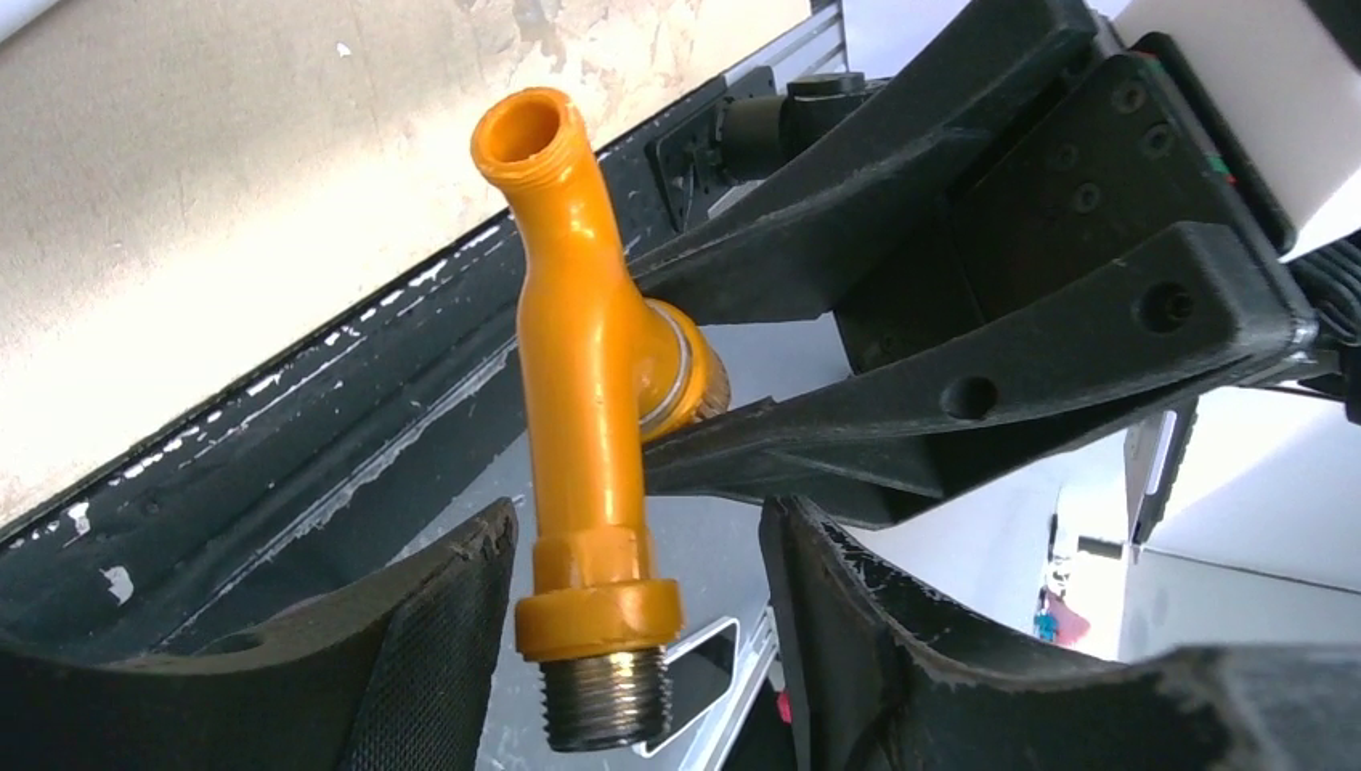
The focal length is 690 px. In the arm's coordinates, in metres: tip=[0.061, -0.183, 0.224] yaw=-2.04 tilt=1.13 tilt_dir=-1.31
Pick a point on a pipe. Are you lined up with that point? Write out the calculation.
Pipe: at (626, 378)
Going straight down, the gripper lands at: (184, 398)
Error right in the picture ≈ -0.020 m, after correcting for the viewing angle (in raw pixels, the point is right of the landing spot)
Error up in the picture ≈ 0.033 m
Picture right, in the arm's axes = (cos(yaw), sin(yaw)) = (cos(-2.04), sin(-2.04)) = (-0.452, -0.892)
Picture up, in the arm's axes = (-sin(yaw), cos(yaw)) = (0.892, -0.452)
Move = error right × picture right + error up × picture up = -0.020 × (-0.452, -0.892) + 0.033 × (0.892, -0.452) = (0.038, 0.003) m
New position = tip + move = (0.061, -0.183) + (0.038, 0.003) = (0.099, -0.180) m
Length of the move = √(0.038² + 0.003²) = 0.038 m
Lined up (within 0.02 m)? 0.038 ≥ 0.02, so no
